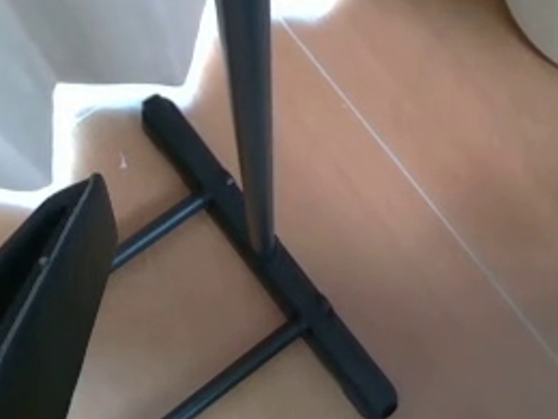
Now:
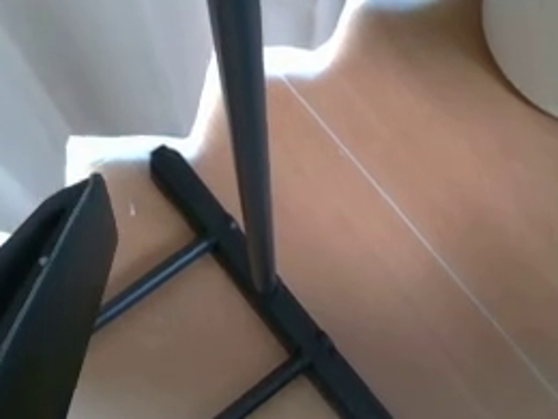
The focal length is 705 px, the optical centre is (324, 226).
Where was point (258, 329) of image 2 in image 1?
[255, 291]
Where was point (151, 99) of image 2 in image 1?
[144, 47]
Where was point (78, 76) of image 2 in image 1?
[64, 21]
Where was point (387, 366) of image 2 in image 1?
[388, 331]
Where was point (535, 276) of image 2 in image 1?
[543, 240]
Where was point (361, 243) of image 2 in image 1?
[363, 203]
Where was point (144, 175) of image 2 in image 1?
[136, 125]
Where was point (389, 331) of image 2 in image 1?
[391, 295]
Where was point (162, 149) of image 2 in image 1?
[154, 98]
